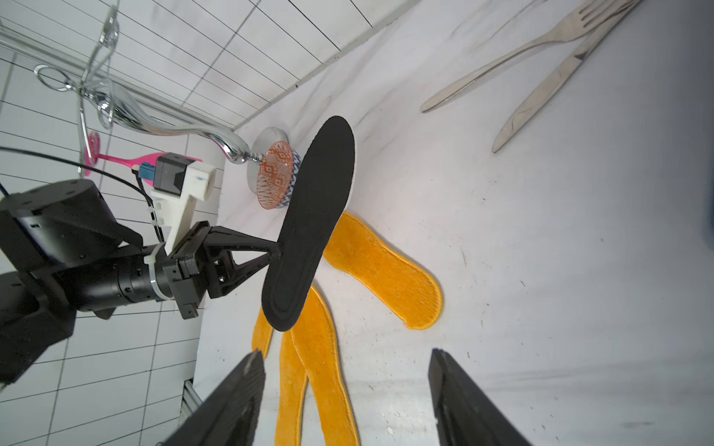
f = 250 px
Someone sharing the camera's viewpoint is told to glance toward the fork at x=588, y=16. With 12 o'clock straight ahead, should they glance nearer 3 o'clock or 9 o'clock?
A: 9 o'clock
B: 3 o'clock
B
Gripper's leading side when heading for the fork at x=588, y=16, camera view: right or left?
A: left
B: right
B
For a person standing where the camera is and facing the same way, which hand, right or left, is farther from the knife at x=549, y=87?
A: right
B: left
B
